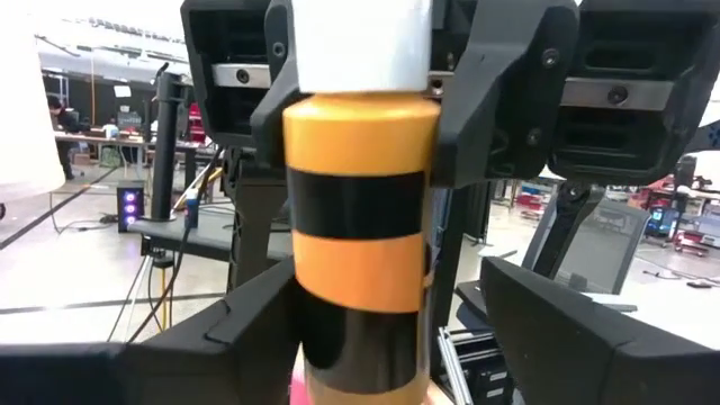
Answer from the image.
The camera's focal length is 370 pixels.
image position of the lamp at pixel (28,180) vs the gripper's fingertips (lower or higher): Higher.
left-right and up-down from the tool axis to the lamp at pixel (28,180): 28.1 centimetres left and 2.5 centimetres down.
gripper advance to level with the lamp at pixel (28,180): 18.3 centimetres.
